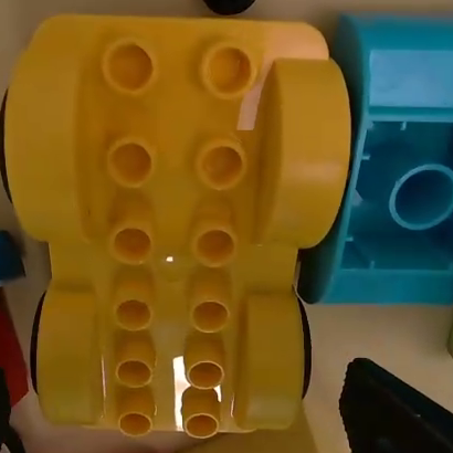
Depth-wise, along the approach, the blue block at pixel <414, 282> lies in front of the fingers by 0.8 centimetres.
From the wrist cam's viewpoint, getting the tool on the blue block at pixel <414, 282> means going up.
